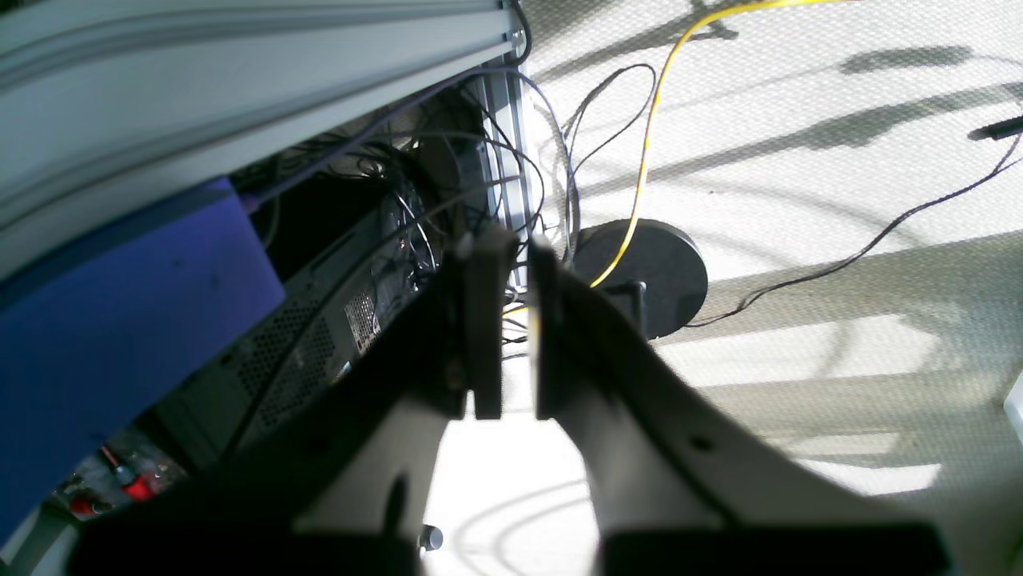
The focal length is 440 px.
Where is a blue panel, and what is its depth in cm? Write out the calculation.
Pixel: (104, 320)
Opposite edges: (31, 267), (150, 405)
Apparent size = sqrt((150 - 31)^2 + (405 - 267)^2) = 182 px
Actual size ≈ 4.5 cm
Distance from the camera = focal length * actual size / apparent size = 440 * 4.5 / 182 = 10.9 cm
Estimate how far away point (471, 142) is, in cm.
61.3
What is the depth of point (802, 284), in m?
0.670
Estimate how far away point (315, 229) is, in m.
0.526
